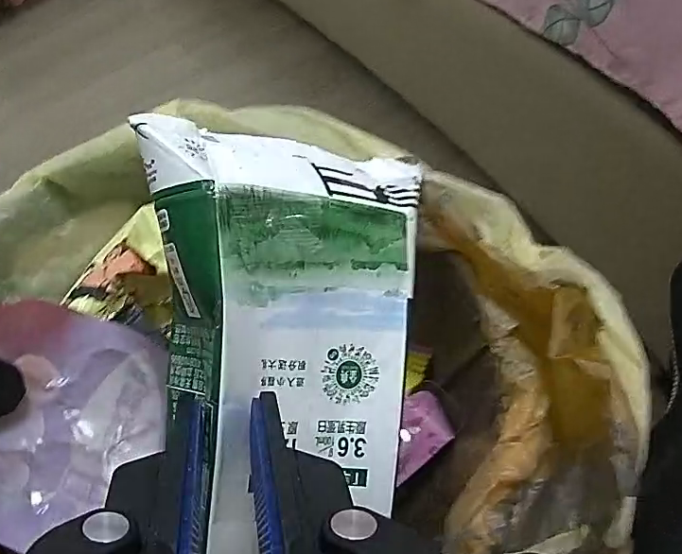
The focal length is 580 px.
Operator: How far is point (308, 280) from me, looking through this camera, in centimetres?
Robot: 13.1 cm.
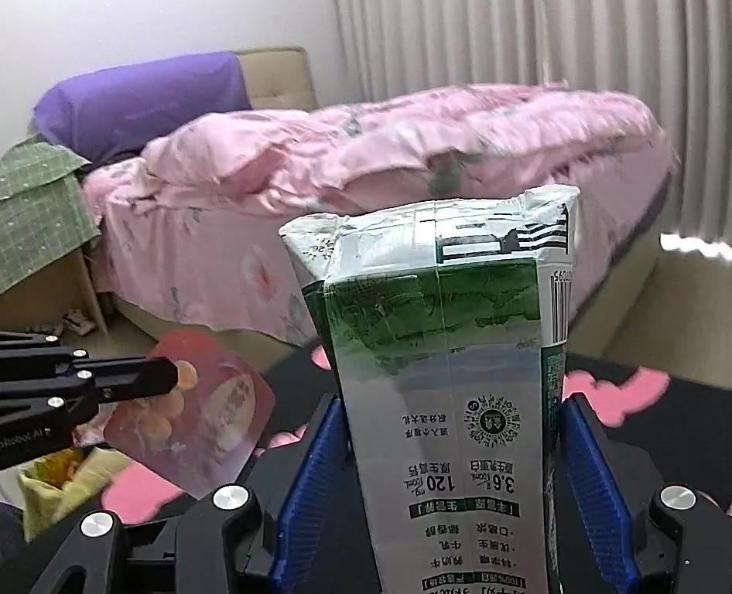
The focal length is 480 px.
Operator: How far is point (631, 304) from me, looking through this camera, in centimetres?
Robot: 138.3 cm.
